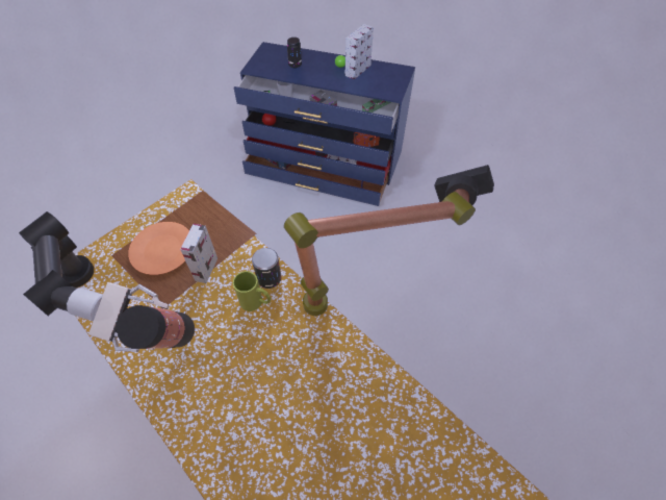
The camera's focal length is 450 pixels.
Please tell me the depth of the mug seen at (251, 297) as seen from the camera. Measure in meters. -> 1.21
How far away does the can seen at (266, 268) sit from the point where this was shot, in meters? -> 1.22
Compute the norm of the vector from the plate seen at (158, 248) to the bottle seen at (154, 328). Measure in meters. -> 0.56
Is it the spot at pixel (435, 211) or the spot at pixel (496, 189) that's closer to the camera? -> spot at pixel (435, 211)
Which sits in front relative to the camera, the plate seen at (158, 248) or the bottle seen at (154, 328)? -> bottle
For the spot at pixel (133, 266) and the spot at pixel (156, 314), how much farther from the camera is the first, in meters? -> 0.43
Checking: how far is the spot at pixel (388, 94) from my camera right now, in meters? -> 2.27
